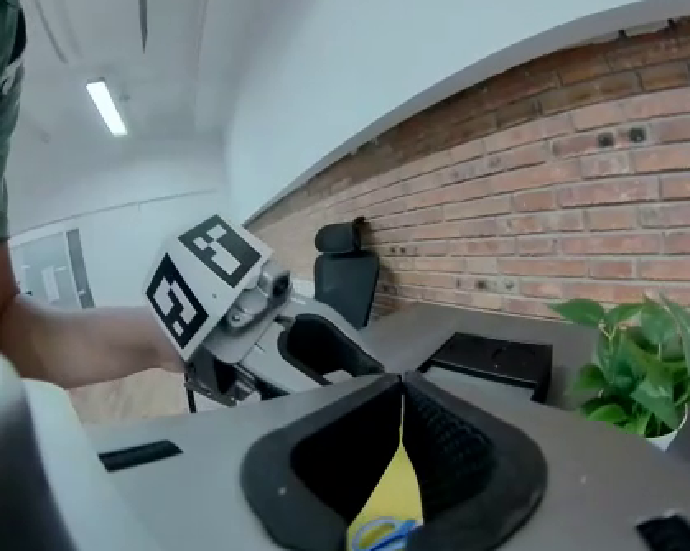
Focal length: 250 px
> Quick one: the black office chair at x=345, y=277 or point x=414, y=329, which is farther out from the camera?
the black office chair at x=345, y=277
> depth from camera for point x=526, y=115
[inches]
16.1 in
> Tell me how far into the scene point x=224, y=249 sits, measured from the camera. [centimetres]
17.7 cm
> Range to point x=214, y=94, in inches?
100.6 in
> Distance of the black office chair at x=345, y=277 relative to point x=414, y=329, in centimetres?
46.0 cm
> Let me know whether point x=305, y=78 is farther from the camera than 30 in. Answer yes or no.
yes
